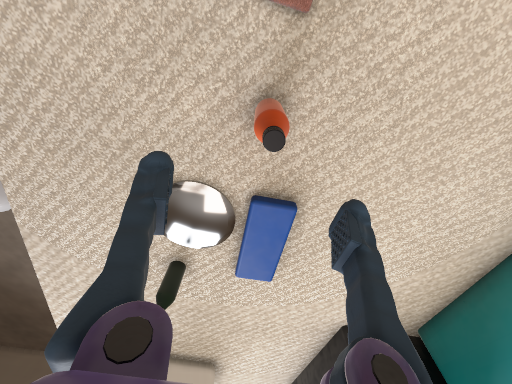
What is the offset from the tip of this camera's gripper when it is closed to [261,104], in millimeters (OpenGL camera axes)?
(6, 123, -168)

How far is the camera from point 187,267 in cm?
53.2

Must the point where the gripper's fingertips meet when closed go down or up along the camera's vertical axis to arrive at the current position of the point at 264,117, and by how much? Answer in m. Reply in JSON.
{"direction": "up", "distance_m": 0.088}

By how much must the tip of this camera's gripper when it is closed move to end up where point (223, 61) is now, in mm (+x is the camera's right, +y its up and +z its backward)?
(-47, 186, -173)

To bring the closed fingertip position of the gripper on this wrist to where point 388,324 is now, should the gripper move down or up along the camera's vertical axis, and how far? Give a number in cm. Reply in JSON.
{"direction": "down", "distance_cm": 4.1}

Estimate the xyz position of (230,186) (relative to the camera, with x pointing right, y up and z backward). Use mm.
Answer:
(-48, 10, -413)

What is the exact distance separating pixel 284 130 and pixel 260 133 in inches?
1.09

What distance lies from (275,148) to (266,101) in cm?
11.3

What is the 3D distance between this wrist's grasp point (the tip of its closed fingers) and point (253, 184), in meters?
0.275

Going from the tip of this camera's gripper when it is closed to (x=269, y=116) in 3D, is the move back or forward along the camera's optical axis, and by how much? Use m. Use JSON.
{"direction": "forward", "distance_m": 0.113}

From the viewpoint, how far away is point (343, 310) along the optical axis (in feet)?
2.023

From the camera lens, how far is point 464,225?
45.4 centimetres

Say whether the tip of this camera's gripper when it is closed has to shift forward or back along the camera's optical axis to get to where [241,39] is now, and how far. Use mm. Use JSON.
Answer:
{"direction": "forward", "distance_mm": 159}

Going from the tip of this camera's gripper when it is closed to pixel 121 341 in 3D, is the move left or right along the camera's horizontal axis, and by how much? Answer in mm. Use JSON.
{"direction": "left", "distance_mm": 30}

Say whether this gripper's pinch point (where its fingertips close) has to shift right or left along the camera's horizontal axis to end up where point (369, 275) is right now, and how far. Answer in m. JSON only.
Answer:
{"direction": "right", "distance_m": 0.045}

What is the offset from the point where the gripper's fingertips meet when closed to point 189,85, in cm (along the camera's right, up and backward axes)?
(-10.0, 16.0, -18.9)

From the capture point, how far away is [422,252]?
1.627ft

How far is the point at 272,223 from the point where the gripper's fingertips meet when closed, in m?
0.294

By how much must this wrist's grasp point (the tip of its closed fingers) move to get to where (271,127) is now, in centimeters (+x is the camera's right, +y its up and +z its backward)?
(1.5, 6.9, -9.1)

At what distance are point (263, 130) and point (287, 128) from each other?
32mm
